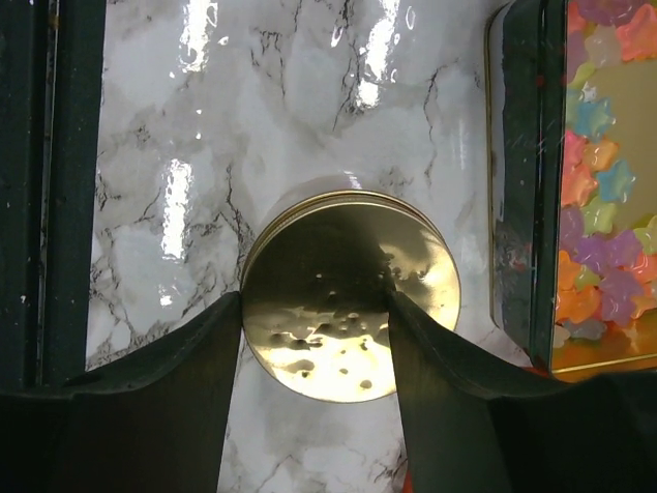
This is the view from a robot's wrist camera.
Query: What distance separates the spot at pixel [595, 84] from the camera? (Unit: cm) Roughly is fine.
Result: It's 19 cm away.
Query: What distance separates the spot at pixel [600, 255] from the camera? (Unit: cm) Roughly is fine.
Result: It's 21 cm away.
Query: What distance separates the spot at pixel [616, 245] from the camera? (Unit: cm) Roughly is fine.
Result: It's 21 cm away.
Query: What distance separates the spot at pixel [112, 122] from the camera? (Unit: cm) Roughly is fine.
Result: It's 18 cm away.
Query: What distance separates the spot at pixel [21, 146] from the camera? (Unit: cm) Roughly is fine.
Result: It's 19 cm away.
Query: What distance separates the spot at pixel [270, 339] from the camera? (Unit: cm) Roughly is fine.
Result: It's 15 cm away.
